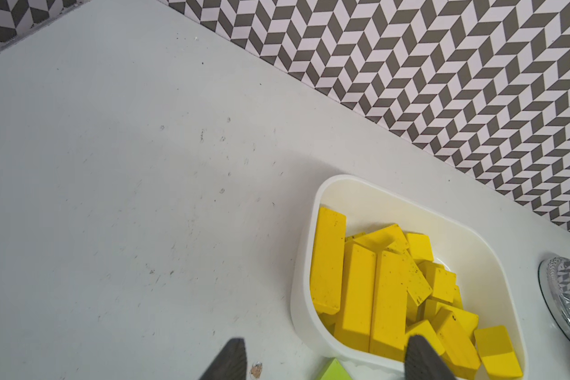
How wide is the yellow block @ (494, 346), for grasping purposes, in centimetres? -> 3.2 centimetres
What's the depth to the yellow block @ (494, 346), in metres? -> 0.300 metres
